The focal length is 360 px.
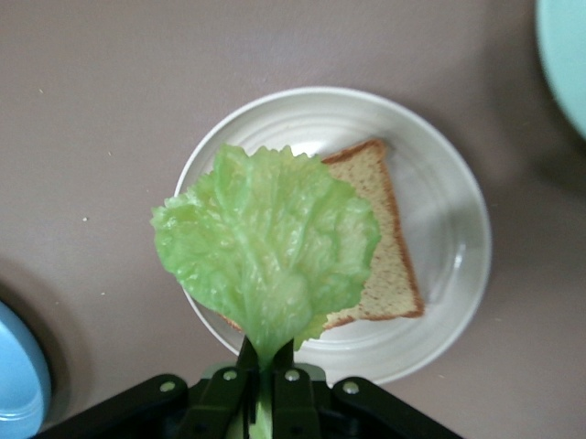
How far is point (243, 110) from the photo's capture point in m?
0.204

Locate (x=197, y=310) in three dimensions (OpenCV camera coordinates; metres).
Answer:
(-0.071, 0.064, 0.255)

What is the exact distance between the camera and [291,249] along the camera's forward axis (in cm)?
14.0

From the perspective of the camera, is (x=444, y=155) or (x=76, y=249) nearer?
(x=444, y=155)

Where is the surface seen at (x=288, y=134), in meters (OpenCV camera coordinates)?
(-0.004, -0.053, 0.218)

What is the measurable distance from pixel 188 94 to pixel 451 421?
0.303 m

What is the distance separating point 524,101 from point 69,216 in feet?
1.082

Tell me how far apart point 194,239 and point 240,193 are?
0.087 feet

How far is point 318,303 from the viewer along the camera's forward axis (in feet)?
0.474

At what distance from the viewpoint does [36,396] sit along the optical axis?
339 millimetres

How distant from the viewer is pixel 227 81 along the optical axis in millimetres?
228

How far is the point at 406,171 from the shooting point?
21.3cm

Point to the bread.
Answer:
(383, 247)

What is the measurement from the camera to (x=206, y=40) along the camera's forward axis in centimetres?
22.3

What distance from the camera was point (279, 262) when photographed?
0.462 ft

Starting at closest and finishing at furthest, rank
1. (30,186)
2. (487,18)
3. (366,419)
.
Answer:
(366,419), (487,18), (30,186)

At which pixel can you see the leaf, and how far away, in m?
(265, 247), 0.141 m

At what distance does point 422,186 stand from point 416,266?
5.3 cm

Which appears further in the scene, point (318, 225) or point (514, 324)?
point (514, 324)
